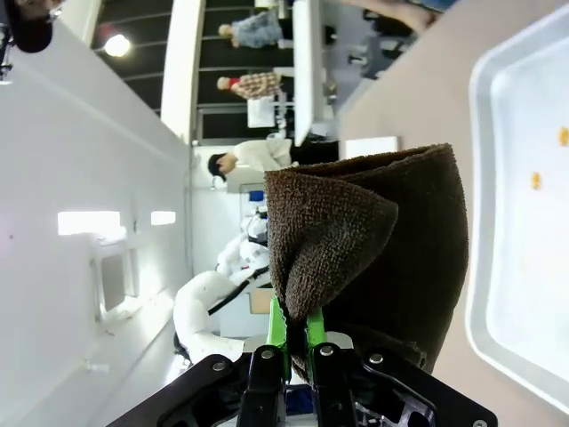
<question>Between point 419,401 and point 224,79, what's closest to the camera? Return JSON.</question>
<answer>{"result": "point 419,401"}</answer>
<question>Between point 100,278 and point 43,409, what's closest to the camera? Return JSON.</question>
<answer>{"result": "point 43,409"}</answer>
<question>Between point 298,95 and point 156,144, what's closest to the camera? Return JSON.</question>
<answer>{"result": "point 298,95"}</answer>
